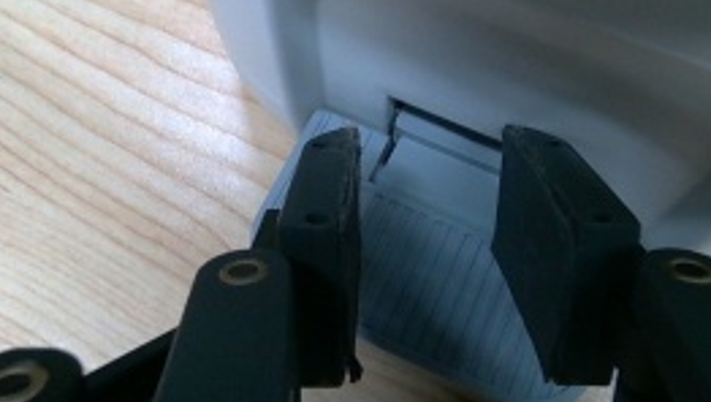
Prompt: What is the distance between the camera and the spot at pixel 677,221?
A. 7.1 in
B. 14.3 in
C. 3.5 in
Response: C

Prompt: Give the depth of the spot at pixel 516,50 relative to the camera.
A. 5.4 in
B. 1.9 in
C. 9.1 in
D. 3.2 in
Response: D

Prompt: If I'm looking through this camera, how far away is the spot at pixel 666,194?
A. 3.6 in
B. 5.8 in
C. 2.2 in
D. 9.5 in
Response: A

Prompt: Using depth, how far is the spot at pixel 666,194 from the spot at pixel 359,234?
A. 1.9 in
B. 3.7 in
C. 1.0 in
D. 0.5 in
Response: A

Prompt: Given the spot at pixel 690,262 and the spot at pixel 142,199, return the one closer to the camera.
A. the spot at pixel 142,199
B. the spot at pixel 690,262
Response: B

